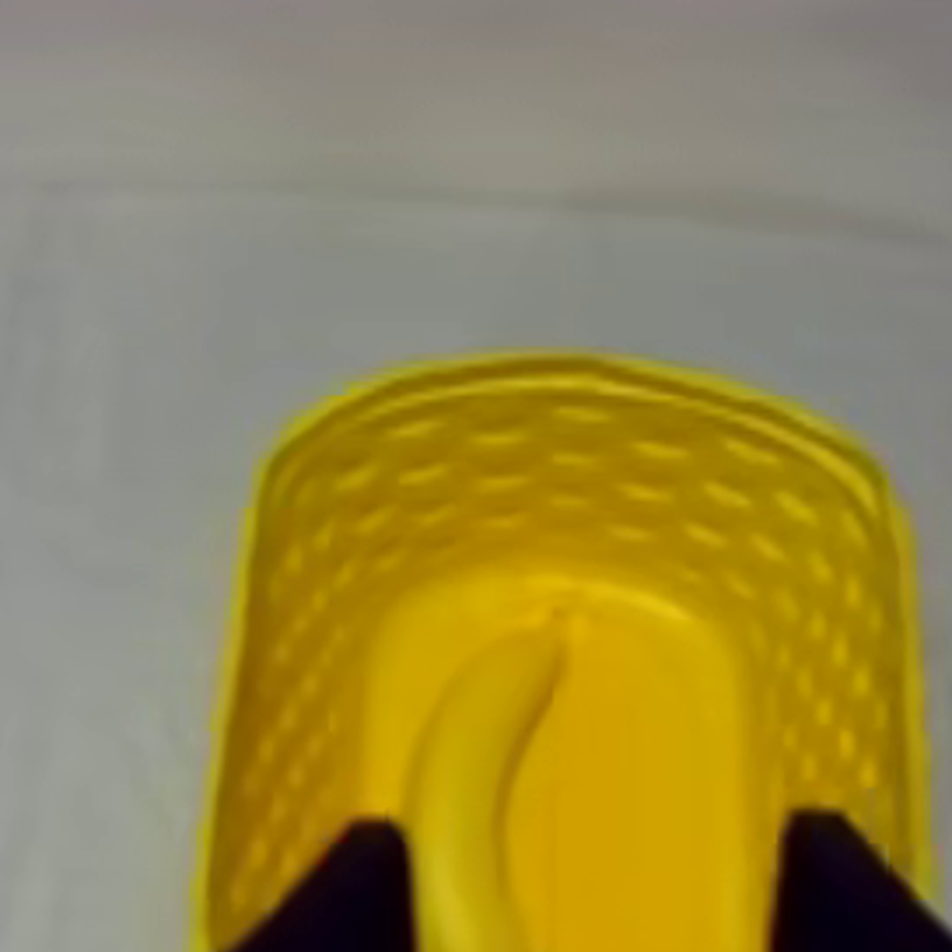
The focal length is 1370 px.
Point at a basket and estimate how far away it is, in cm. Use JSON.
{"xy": [579, 617], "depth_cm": 44.7}
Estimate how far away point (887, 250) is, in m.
0.54
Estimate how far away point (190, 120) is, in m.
0.49
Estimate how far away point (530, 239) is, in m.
0.52
